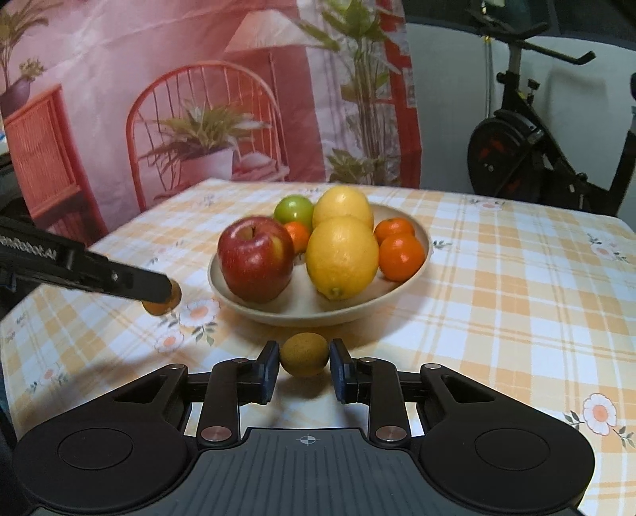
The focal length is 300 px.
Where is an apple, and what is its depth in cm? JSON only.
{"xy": [254, 249], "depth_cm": 20.5}
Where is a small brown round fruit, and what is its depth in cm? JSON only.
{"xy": [303, 351], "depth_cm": 12.7}
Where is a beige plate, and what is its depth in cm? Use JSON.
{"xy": [299, 307], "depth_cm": 22.4}
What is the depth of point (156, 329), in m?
0.23
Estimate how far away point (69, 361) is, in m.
0.21
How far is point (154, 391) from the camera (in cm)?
7.8
